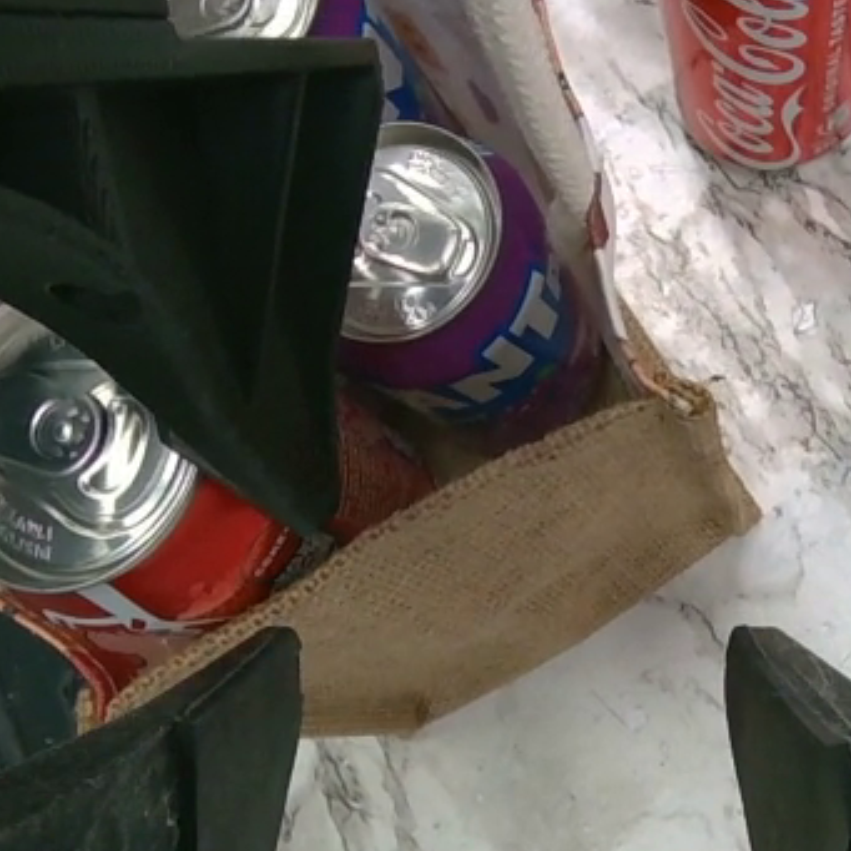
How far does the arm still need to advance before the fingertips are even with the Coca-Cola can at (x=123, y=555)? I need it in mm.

approximately 17 mm

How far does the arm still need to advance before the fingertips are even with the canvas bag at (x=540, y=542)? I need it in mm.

approximately 55 mm

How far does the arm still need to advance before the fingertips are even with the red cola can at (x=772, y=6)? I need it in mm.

approximately 167 mm

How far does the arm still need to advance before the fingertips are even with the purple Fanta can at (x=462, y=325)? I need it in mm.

approximately 98 mm

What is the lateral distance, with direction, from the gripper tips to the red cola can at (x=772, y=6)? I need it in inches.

right by 2.4 in

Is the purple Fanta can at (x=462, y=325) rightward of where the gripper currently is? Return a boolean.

false

